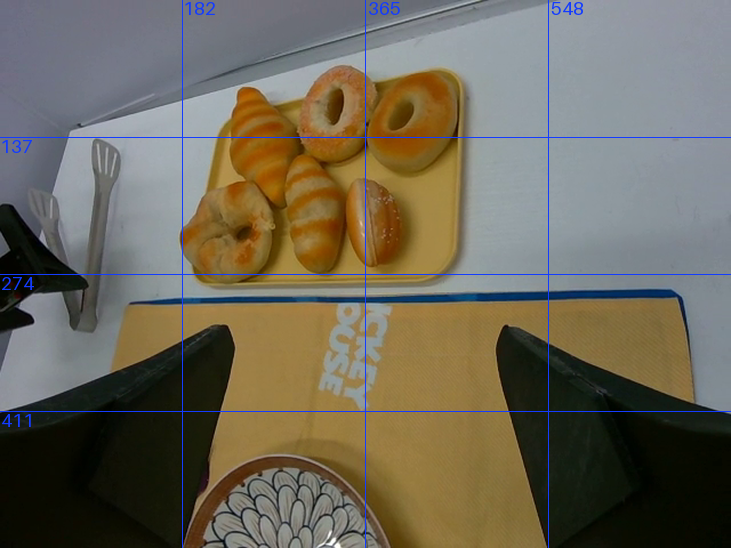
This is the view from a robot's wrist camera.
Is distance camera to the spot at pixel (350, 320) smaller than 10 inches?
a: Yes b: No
b: No

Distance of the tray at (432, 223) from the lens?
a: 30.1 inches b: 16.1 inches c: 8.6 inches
b: 16.1 inches

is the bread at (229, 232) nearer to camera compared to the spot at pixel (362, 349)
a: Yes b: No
b: No

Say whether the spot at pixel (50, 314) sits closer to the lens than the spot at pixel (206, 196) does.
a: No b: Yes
a: No

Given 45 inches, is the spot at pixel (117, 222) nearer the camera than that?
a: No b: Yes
b: Yes

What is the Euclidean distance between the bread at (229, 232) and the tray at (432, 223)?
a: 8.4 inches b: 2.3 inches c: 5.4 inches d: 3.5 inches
a: 8.4 inches

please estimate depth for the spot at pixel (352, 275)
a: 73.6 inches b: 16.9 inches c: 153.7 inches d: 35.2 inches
b: 16.9 inches

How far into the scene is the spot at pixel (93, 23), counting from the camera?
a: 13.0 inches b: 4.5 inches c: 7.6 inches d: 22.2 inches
d: 22.2 inches

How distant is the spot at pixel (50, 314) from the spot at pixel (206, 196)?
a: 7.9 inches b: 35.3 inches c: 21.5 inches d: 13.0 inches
d: 13.0 inches

